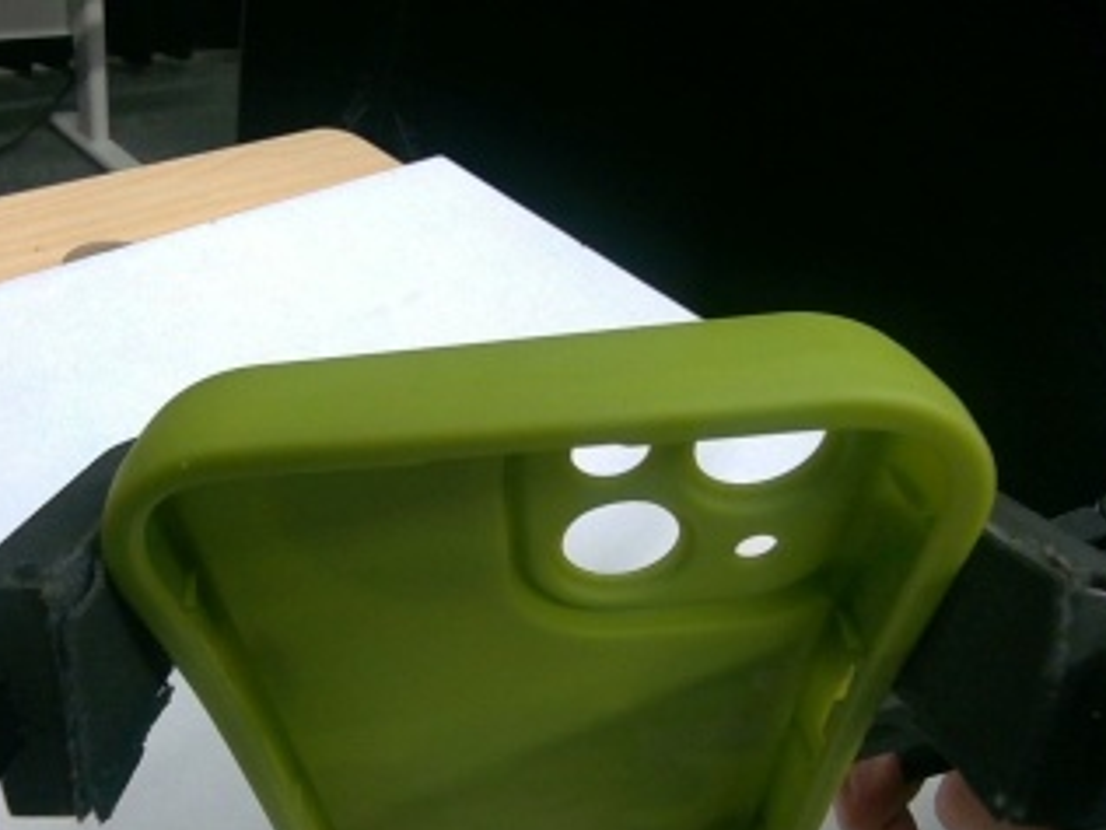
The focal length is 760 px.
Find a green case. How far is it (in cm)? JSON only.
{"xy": [467, 681], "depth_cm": 9.1}
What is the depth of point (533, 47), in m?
1.114
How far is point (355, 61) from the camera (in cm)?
146.5
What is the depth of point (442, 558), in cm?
8.0
